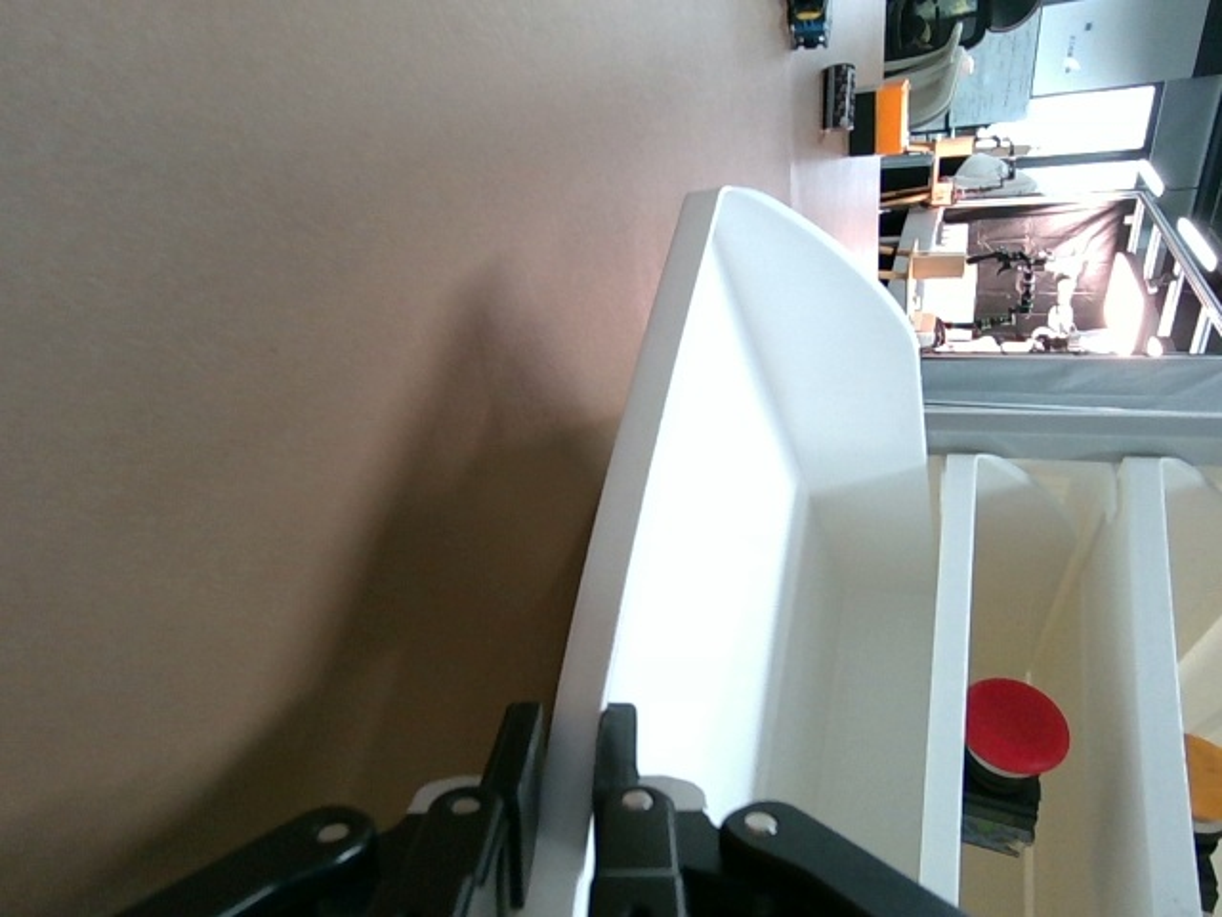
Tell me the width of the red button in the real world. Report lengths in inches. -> That'd be about 1.4 inches.
